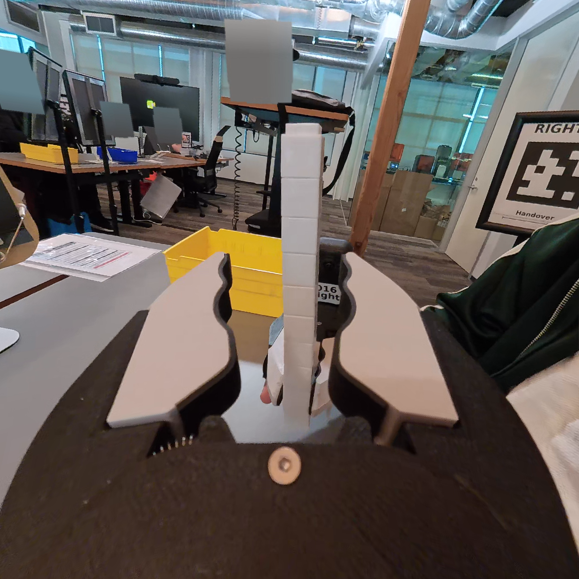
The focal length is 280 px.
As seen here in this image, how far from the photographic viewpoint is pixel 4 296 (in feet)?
1.64

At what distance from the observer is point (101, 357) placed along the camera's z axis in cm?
7.7

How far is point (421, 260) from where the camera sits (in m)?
3.39

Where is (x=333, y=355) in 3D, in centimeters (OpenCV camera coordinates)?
(1.2, 1.8, 7.7)

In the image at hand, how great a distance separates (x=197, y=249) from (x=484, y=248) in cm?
314.6

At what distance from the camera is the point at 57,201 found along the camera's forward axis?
2173 millimetres

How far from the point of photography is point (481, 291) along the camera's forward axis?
406 millimetres

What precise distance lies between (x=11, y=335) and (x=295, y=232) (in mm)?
500

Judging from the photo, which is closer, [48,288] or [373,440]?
[373,440]

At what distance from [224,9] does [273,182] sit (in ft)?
13.83

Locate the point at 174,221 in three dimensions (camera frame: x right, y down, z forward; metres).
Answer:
(-1.448, -0.861, 3.443)

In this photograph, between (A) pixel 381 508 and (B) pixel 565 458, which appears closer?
(A) pixel 381 508

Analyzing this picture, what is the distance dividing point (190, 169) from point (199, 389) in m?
4.29

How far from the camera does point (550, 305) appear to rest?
1.007 ft

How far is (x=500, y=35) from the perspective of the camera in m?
3.15

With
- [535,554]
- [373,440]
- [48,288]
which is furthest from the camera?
[48,288]

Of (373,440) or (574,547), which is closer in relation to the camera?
(574,547)

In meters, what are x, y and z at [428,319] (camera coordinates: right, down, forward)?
(0.044, 0.009, 0.088)

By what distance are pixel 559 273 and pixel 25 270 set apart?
907 millimetres

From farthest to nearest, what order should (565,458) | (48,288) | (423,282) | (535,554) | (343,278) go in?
(423,282) → (48,288) → (565,458) → (343,278) → (535,554)

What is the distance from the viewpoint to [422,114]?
437.0cm

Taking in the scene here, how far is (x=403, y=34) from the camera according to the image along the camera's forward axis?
2.21 metres

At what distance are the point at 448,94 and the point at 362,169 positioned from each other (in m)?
1.84
